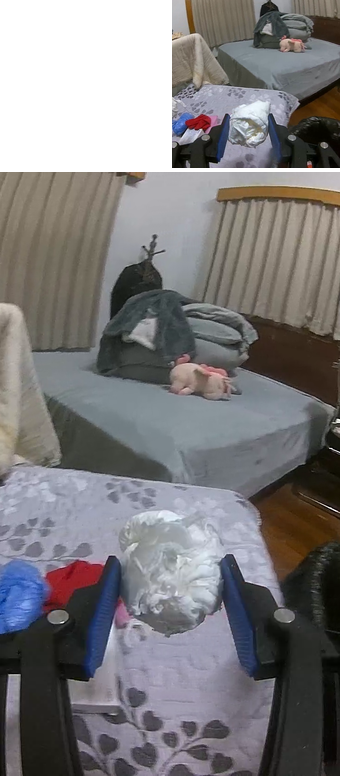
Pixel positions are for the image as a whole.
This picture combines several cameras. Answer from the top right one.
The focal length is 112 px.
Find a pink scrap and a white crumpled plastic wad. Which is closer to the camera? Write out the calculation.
Pink scrap: at (213, 119), depth ≈ 35.7 cm
White crumpled plastic wad: at (250, 125), depth ≈ 10.1 cm
Compare the depths: 10.1 < 35.7
Answer: white crumpled plastic wad
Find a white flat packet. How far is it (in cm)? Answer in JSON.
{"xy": [190, 135], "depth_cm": 28.3}
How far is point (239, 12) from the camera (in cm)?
216.6
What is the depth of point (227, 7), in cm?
198.3
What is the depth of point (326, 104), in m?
1.001
